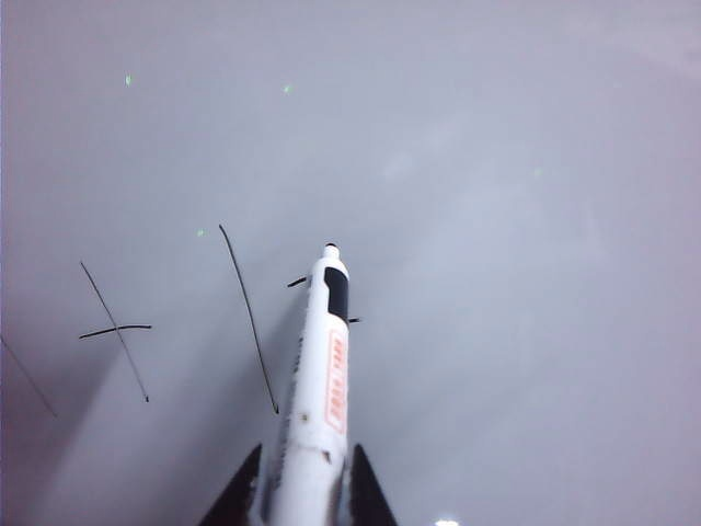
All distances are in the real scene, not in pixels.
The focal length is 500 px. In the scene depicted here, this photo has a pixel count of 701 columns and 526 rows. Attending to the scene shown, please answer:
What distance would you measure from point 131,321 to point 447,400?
0.197 m

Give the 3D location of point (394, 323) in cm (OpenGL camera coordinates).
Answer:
(2.0, -3.2, -25.9)

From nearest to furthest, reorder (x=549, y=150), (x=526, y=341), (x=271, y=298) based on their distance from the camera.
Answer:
1. (x=549, y=150)
2. (x=526, y=341)
3. (x=271, y=298)

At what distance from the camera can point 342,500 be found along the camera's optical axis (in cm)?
8.2

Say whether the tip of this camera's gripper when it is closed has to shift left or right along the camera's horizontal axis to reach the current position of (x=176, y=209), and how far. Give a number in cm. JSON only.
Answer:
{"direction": "left", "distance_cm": 8.5}

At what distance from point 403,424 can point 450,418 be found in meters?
0.029

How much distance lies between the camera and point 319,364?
0.400 feet

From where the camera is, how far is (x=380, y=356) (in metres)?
0.272

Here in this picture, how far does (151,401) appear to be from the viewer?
0.345 m

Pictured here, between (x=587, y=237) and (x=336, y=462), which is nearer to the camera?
(x=336, y=462)

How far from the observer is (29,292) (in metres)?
0.324

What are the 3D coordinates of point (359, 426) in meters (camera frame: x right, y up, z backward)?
(0.002, -0.100, -0.302)

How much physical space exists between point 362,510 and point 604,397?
20.8 centimetres

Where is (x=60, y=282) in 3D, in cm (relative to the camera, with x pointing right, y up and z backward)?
(-18.4, -1.3, -31.1)

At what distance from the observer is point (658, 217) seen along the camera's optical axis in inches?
7.86

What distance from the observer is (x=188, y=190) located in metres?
0.252

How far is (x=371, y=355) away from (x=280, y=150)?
120mm

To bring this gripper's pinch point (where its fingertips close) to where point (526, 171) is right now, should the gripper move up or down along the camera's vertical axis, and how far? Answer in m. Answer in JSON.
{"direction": "up", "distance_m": 0.074}

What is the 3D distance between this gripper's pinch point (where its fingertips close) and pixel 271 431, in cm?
24.7

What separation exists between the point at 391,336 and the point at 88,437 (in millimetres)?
276

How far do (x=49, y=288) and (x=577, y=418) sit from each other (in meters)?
0.320

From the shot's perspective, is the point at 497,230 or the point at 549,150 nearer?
the point at 549,150

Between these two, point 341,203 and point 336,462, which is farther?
point 341,203

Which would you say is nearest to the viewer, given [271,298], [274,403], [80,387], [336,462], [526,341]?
[336,462]

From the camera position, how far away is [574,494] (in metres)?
0.282

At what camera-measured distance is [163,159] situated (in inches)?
9.79

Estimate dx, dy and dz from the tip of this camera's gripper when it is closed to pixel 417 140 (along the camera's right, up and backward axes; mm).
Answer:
(35, 88, -114)
